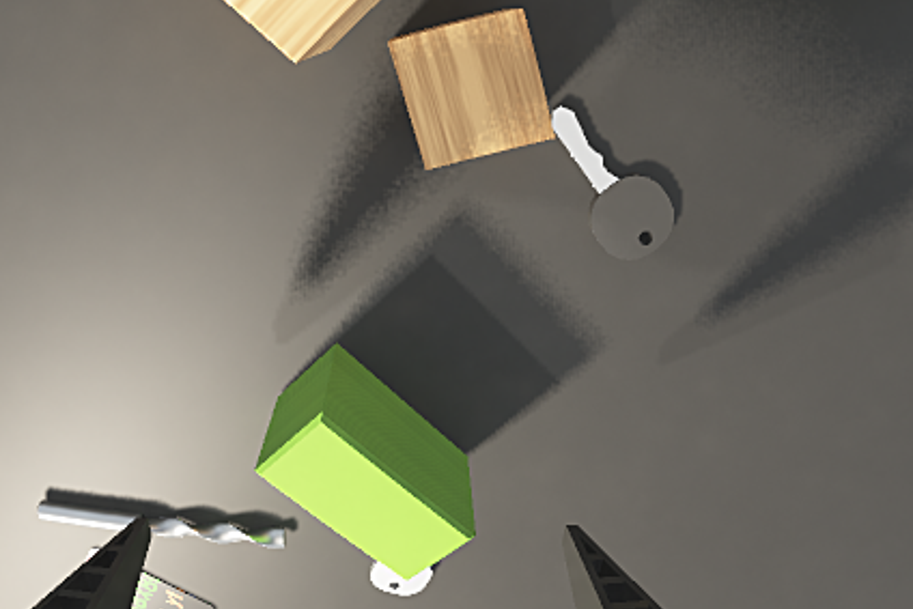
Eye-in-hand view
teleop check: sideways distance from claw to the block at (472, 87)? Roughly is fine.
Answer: Best guess: 1 inch right.
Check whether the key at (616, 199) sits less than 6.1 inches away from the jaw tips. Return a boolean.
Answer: true
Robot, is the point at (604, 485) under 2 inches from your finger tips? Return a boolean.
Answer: false
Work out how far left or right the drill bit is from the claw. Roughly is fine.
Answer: Approximately 3 inches left.
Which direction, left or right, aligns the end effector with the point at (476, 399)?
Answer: Looks like right.
